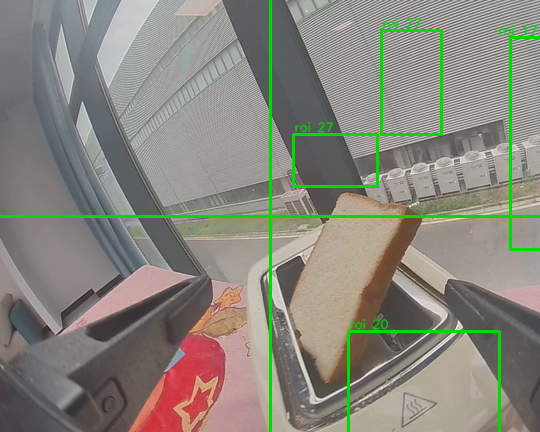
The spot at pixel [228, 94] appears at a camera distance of 78.4 cm.
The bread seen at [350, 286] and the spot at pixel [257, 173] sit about 82.8 cm from each other.
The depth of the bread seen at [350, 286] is 12.2 cm.
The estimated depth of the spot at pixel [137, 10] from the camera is 82.7 cm.
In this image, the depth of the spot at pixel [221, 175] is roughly 106.4 cm.
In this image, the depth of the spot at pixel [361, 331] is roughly 11.2 cm.
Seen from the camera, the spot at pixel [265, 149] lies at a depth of 83.0 cm.
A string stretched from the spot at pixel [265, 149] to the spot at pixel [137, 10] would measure 88.8 cm.
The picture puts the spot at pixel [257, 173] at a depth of 92.2 cm.
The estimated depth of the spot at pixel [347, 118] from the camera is 58.2 cm.
